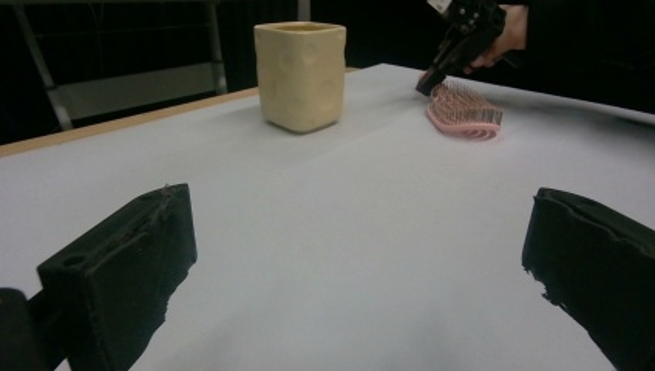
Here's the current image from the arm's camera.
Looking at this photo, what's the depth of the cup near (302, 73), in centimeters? Roughly 34.8 cm from the viewpoint.
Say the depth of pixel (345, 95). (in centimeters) Its depth is about 53.0 cm.
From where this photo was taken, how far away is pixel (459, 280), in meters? I'd estimate 0.204 m.
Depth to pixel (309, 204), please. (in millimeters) Depth: 269 mm.
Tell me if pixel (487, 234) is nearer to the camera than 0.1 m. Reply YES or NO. NO
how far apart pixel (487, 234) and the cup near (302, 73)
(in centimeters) Close to 23.3 cm.
